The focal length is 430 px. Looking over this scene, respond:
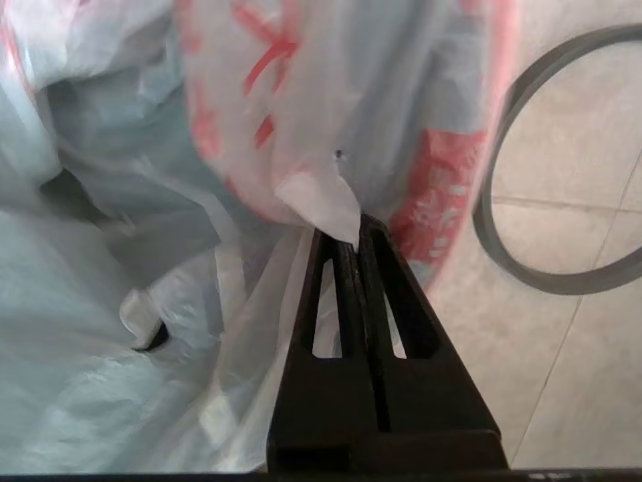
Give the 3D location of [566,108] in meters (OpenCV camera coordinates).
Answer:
(0.216, -0.117, 0.380)

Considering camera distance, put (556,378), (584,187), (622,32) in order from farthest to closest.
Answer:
(556,378)
(584,187)
(622,32)

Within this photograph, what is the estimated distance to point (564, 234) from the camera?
0.433 metres

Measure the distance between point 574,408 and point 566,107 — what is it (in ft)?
1.197

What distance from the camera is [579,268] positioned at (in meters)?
0.451

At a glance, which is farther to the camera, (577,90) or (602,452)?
(602,452)

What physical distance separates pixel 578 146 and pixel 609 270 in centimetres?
14.8

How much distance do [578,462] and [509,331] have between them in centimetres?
26.9

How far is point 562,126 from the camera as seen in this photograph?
15.24 inches

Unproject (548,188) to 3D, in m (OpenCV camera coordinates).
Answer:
(0.216, -0.050, 0.410)

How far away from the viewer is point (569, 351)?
491 millimetres

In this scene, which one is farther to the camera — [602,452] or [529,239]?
[602,452]

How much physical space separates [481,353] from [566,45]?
31.3 cm

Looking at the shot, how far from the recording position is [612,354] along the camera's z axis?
1.645ft

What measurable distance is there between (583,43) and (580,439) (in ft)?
1.546

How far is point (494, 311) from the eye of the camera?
0.459 meters

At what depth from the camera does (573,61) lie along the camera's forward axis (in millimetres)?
362

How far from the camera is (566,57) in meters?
0.354

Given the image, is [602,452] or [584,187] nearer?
[584,187]

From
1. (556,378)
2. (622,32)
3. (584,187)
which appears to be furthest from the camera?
(556,378)

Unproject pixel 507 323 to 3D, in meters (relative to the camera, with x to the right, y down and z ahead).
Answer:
(0.202, 0.089, 0.468)

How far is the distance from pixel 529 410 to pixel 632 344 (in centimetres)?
14.1

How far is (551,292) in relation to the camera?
442mm
